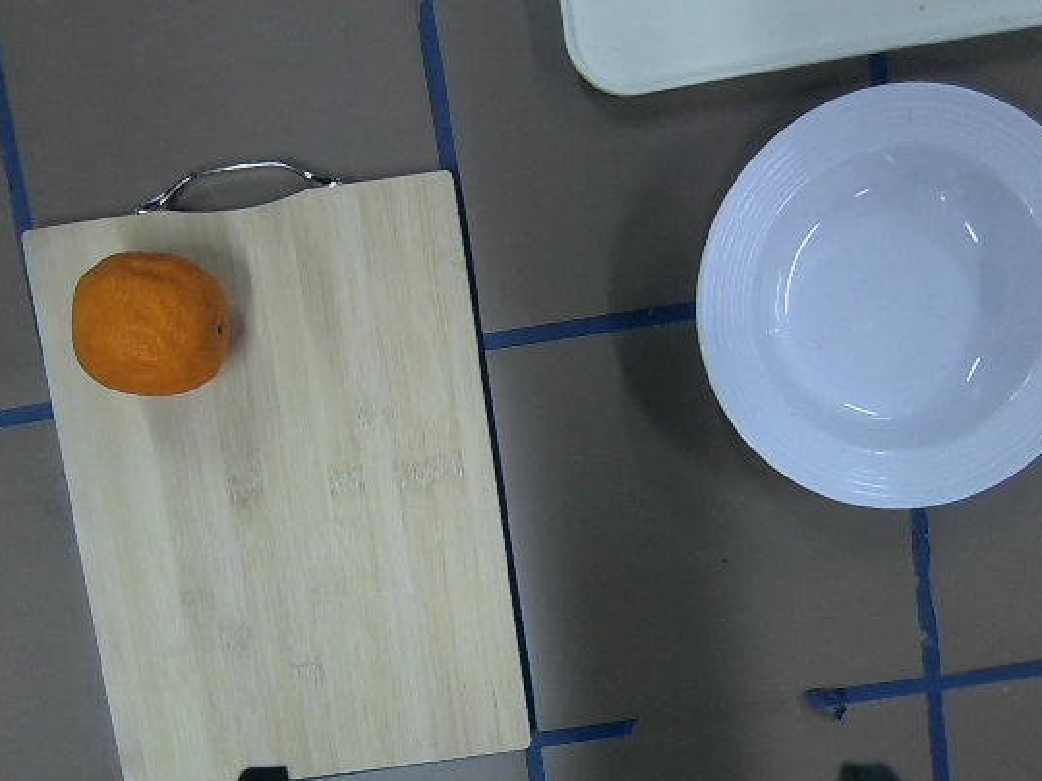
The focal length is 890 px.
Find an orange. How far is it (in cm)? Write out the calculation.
Position in the image: (153, 319)
Edge pixels: (72, 323), (231, 323)
Size in the image = 231 - 72 = 159 px
Physical size ≈ 7.6 cm
Distance = focal length · physical size / size in the image = 890 · 7.6 / 159 = 42.5 cm
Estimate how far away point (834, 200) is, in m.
0.483
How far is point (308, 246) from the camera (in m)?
0.497
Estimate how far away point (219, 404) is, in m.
0.507
